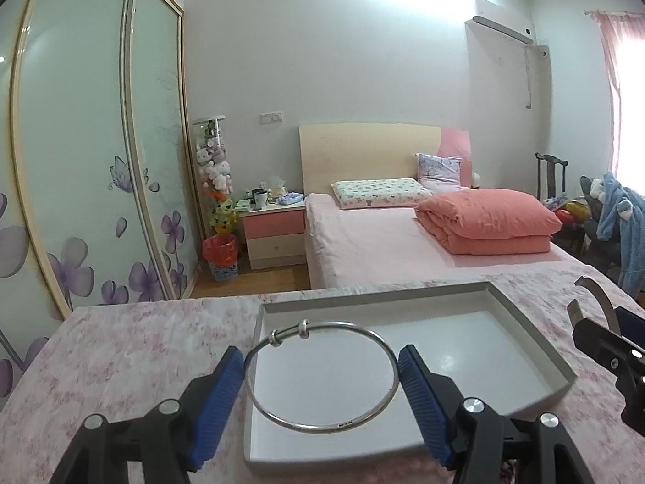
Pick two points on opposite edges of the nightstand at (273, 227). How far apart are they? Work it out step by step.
Real size ≈ 45.9 cm
Endpoints: (271, 204), (278, 266)
Apparent size = √((278 − 271)² + (266 − 204)²) = 62 px
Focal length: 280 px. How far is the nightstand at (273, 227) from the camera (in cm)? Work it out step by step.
Distance from the camera = focal length × real size / apparent size = 280 × 45.9 / 62 = 207.3 cm
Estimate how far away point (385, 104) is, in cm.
189.5
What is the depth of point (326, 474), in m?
0.185
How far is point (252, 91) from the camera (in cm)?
174.4
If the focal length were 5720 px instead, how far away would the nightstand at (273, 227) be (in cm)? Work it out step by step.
Distance from the camera = focal length × real size / apparent size = 5720 × 45.9 / 62 = 4234.6 cm
